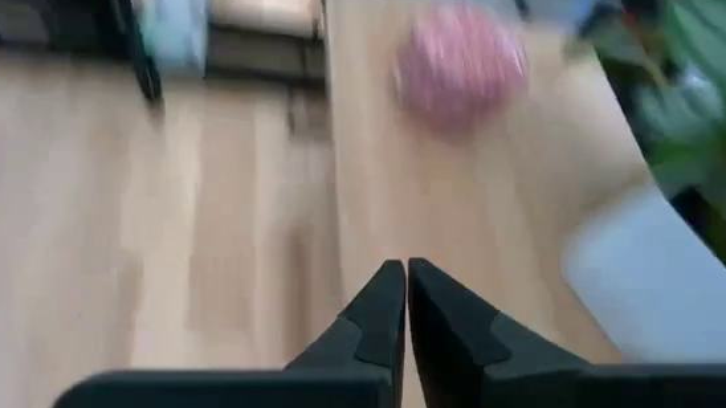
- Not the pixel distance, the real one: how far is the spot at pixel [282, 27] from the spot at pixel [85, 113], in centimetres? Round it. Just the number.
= 19
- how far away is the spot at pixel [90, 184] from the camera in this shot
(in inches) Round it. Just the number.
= 12
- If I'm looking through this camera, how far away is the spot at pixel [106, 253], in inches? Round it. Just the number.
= 11
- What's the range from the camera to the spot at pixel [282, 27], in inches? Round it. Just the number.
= 16
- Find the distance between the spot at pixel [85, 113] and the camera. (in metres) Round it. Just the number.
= 0.33
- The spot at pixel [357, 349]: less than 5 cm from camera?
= no
